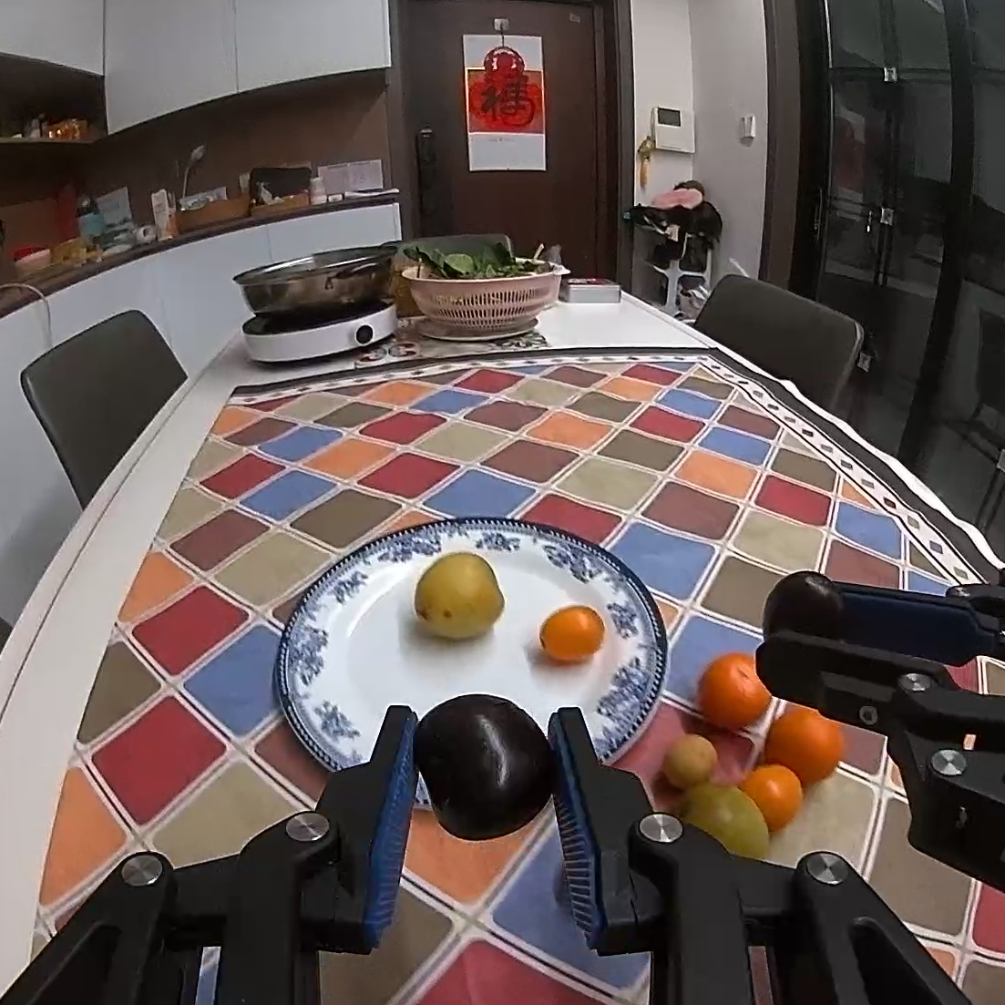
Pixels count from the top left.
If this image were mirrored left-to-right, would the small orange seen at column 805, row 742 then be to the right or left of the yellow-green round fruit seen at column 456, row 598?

left

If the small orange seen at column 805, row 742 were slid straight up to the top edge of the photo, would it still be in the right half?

yes

